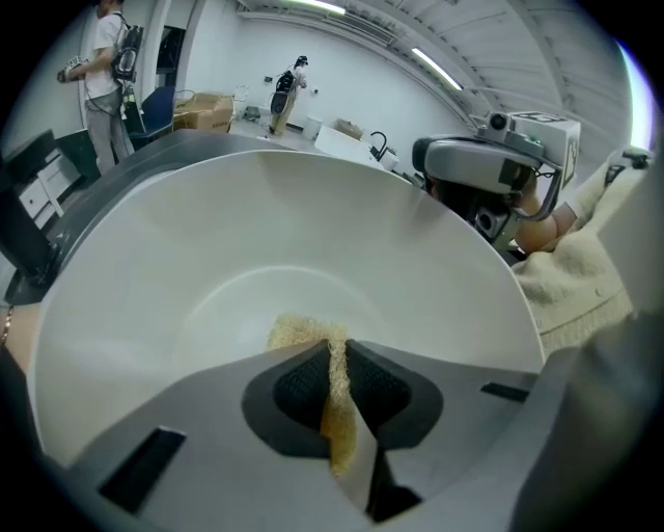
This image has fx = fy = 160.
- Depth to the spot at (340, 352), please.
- 10.1 cm
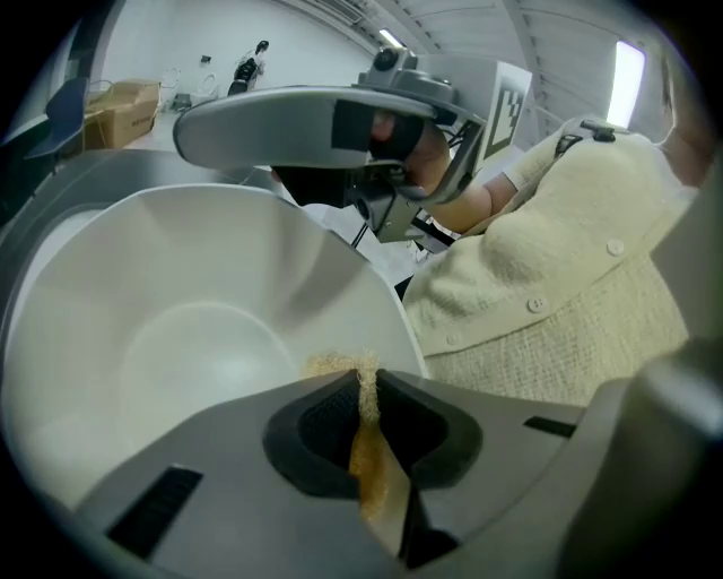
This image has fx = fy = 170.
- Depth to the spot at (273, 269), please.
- 14.7 cm
